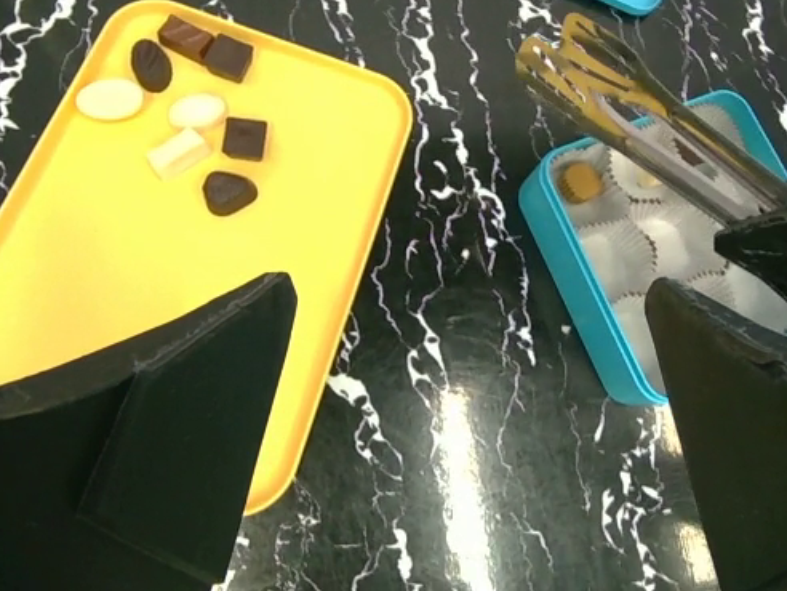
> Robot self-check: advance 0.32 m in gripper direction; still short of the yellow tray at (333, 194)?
nope
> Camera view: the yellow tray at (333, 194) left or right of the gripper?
Left, judging by the image.
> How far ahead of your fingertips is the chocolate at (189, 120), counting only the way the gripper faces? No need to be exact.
Looks like 9 in.
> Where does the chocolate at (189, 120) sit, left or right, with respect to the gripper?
Hmm, left.
